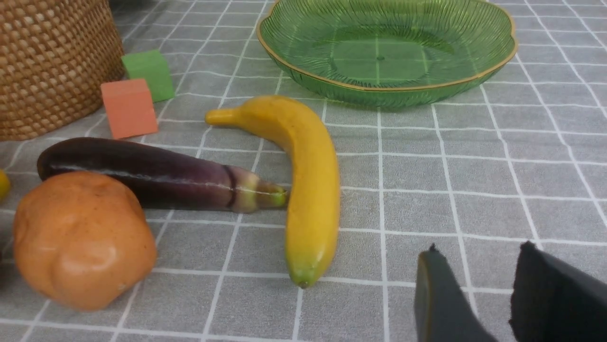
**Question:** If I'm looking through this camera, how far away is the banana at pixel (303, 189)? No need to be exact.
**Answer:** About 26 centimeters.

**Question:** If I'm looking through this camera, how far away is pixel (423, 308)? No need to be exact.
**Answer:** About 9 centimeters.

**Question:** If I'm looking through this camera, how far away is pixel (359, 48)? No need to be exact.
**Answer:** About 47 centimeters.

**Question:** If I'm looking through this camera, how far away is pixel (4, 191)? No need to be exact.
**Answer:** About 31 centimeters.

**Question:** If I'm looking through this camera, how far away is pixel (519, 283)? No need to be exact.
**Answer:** About 11 centimeters.

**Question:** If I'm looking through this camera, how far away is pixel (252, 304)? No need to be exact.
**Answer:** About 25 centimeters.

